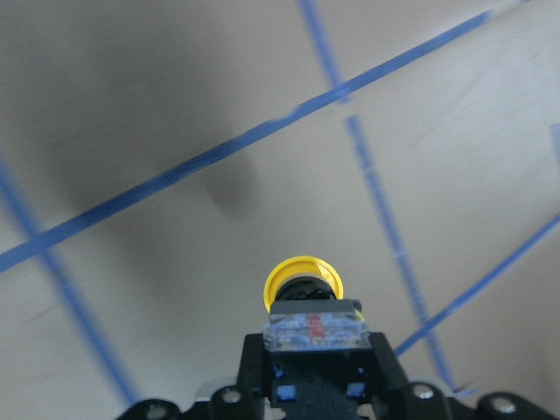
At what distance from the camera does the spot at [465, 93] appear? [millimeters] 420 mm
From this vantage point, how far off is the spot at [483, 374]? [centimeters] 45.7 cm
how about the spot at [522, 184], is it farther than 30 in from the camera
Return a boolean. false
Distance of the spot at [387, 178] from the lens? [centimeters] 38.0 cm
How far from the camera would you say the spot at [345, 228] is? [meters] 0.363 m
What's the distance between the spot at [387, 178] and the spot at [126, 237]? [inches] 9.2 in
